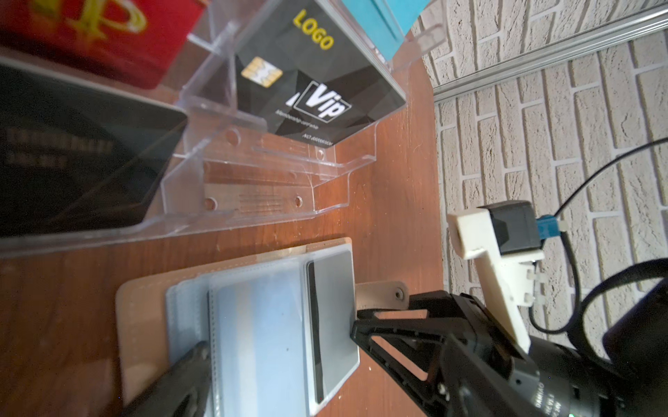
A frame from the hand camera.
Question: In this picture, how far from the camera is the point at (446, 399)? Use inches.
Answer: It's roughly 6.1in from the lens.

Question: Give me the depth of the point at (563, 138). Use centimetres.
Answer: Roughly 54.0cm.

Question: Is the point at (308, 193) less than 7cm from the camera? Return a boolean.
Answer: false

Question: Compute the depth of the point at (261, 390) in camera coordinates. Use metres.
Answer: Roughly 0.115m.

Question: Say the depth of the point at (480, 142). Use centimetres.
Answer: Around 63.6cm.

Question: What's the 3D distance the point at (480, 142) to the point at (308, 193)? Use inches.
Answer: 25.9in or so.

